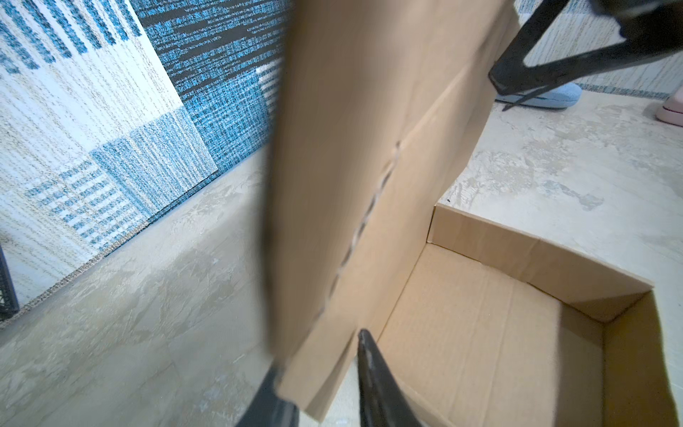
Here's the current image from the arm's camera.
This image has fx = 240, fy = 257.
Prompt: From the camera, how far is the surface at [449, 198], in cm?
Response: Approximately 31.1 centimetres.

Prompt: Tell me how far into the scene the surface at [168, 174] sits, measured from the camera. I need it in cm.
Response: Looks like 37.0 centimetres.

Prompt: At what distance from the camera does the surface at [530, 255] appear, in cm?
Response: 20.8 centimetres, roughly.

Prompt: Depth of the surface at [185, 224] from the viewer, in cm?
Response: 33.6 centimetres from the camera.

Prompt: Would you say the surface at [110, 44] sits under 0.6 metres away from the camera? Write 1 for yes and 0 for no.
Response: 1

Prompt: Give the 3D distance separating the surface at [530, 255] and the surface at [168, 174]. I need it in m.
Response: That's roughly 0.462 metres.

